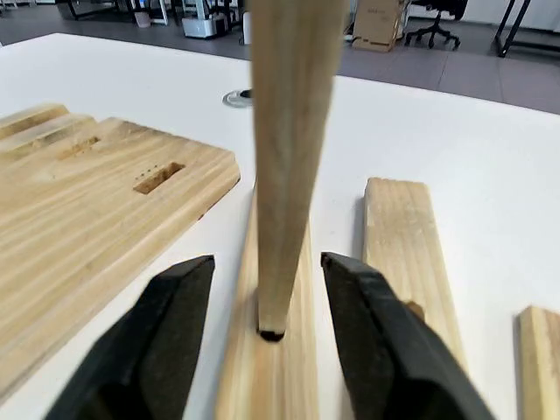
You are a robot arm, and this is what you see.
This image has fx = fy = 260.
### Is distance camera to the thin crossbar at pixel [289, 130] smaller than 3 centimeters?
no

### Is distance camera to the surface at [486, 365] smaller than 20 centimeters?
yes

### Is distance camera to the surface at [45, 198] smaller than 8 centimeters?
no

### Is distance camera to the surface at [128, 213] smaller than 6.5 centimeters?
no

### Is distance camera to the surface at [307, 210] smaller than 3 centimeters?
no

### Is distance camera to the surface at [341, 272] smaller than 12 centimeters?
yes

